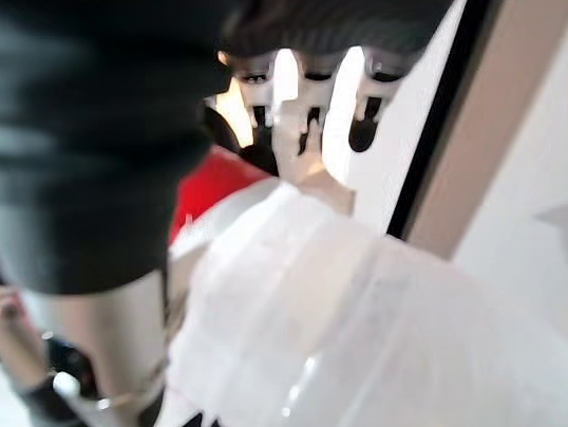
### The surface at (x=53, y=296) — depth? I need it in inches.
2.3 inches

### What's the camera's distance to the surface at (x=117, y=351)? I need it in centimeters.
6.9 centimeters

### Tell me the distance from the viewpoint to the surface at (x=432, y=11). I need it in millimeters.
81 millimeters

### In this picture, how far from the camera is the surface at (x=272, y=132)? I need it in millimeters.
187 millimeters

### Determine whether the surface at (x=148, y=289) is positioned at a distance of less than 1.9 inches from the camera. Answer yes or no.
No

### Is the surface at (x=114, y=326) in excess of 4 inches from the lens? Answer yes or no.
No

